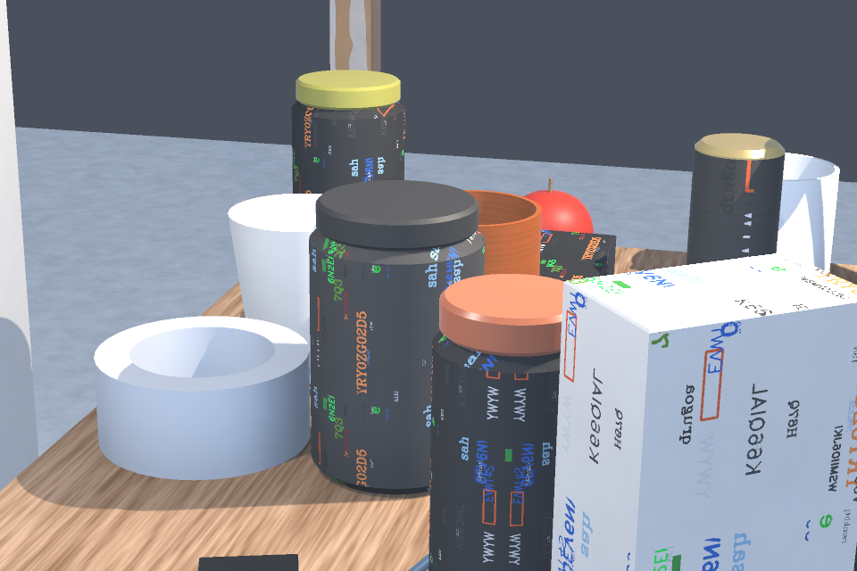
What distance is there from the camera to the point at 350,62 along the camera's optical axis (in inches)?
134.59

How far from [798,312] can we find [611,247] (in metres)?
0.51

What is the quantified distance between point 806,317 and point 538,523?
0.14 m

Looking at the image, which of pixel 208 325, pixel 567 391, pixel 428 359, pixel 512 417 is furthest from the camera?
pixel 208 325

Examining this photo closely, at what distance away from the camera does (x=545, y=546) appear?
0.59 m

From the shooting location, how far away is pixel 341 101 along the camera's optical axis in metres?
1.00

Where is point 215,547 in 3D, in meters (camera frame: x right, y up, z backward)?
(-0.097, -0.120, -0.699)

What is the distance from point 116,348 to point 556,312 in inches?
12.50

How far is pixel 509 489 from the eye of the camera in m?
0.58

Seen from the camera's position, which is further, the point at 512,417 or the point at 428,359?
the point at 428,359

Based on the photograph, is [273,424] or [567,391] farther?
[273,424]

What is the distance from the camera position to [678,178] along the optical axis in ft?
17.16

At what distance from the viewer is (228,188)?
197.67 inches

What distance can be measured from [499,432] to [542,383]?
2.5 centimetres

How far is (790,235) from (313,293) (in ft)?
1.36

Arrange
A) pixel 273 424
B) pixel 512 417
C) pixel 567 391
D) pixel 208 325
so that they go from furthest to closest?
pixel 208 325 → pixel 273 424 → pixel 512 417 → pixel 567 391

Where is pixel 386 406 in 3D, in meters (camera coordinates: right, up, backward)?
(-0.020, -0.058, -0.733)

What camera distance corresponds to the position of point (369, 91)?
1.01 metres

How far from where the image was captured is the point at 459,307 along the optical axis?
576mm

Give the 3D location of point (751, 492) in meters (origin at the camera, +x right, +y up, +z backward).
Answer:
(0.108, -0.069, -0.514)

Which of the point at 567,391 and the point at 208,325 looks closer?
the point at 567,391

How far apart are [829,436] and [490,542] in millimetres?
140

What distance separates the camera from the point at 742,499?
1.685ft
